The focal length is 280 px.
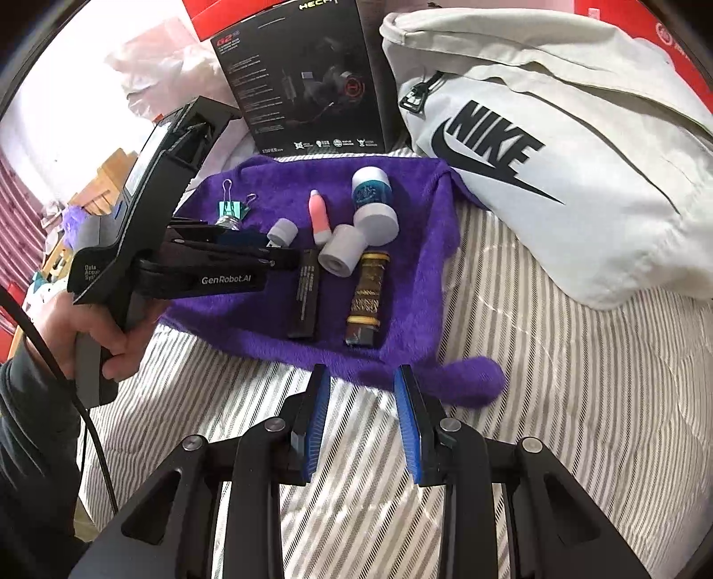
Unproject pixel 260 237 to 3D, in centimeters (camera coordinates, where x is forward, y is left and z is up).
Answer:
(23.3, 9.3, 5.9)

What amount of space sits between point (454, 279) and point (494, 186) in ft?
0.272

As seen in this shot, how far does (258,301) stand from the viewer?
22.2 cm

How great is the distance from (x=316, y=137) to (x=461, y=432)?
377 mm

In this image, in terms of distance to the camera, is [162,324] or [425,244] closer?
[425,244]

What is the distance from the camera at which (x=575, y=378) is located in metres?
0.142

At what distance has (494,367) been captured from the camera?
132 millimetres

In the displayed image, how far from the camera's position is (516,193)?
0.167m

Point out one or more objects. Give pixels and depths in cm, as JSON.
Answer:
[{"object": "striped bedding", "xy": [556, 401], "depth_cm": 13.9}]

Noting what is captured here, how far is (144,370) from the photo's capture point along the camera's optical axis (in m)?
0.215

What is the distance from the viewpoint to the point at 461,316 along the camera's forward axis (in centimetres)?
18.5

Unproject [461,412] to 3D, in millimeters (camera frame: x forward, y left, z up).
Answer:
(150, -61, -67)

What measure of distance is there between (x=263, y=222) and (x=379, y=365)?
0.711ft

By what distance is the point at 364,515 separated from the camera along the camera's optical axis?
5.05 inches

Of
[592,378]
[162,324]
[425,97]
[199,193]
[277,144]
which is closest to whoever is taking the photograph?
[592,378]

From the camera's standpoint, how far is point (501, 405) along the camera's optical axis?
147mm

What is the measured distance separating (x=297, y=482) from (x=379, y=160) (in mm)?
264

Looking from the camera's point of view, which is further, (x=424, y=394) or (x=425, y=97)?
(x=425, y=97)
